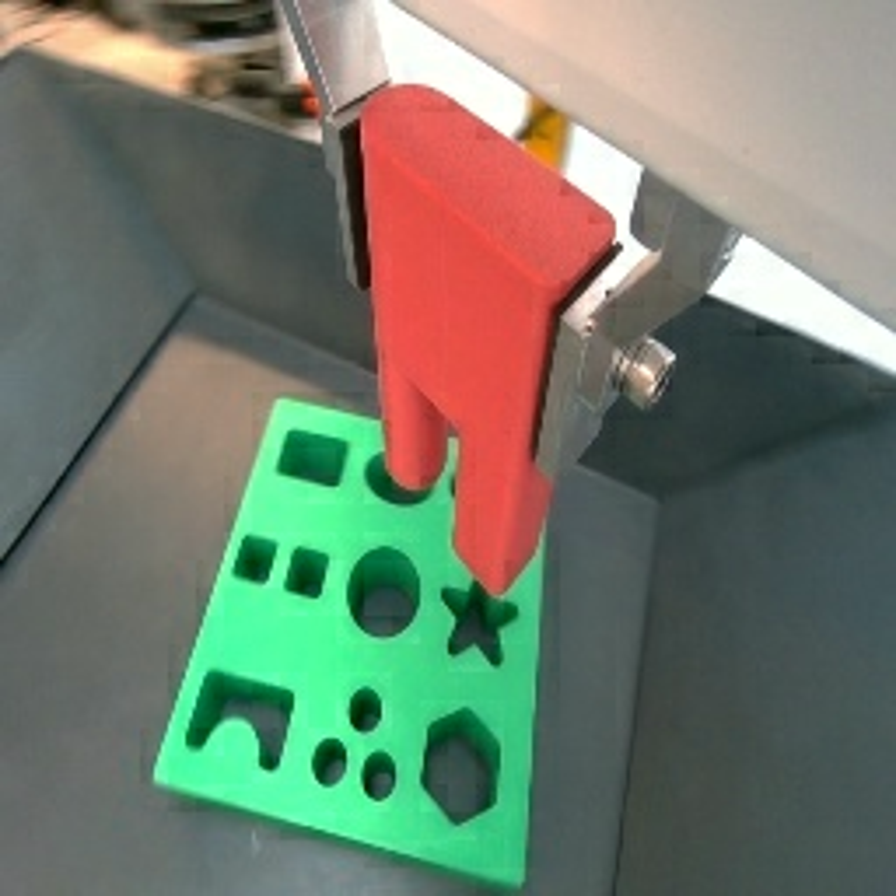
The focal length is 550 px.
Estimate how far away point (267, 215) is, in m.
0.48
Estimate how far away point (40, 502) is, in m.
0.45
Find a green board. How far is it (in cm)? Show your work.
Location: (351, 677)
Edge pixels: (214, 588), (533, 680)
Size in pixels = sqrt((533 - 214)**2 + (680 - 588)**2) = 332 px
Real size ~ 22.7 cm
Distance from the camera = focal length * real size / size in pixels = 550 * 22.7 / 332 = 37.6 cm
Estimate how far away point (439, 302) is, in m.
0.13
